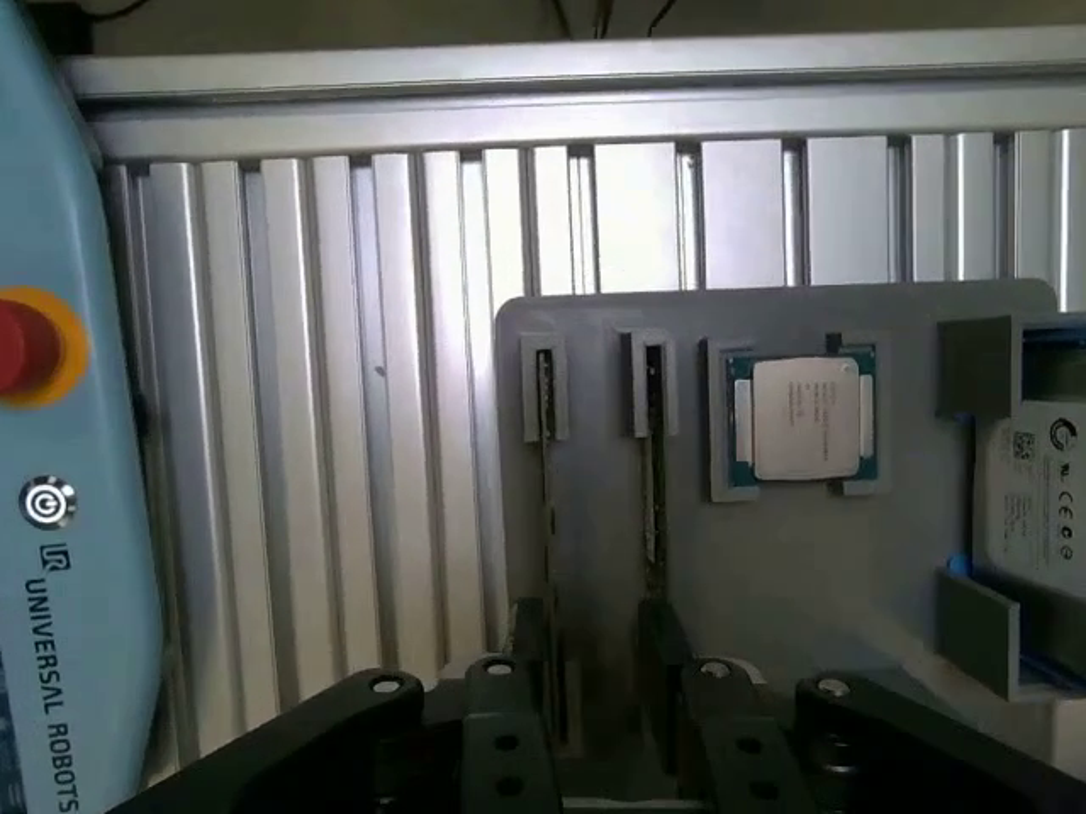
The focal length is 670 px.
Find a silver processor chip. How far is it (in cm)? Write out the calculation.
Pixel: (808, 433)
Edges: (806, 358), (809, 478)
Apparent size = √((809 - 806)² + (478 - 358)²) = 120 px
Actual size ≈ 4.2 cm
Distance from the camera = focal length · actual size / apparent size = 670 · 4.2 / 120 = 23.4 cm
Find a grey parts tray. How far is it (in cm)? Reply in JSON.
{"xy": [801, 580], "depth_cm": 24.8}
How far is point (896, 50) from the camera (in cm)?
24.1
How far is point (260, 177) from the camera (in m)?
0.246
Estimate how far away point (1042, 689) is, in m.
0.214
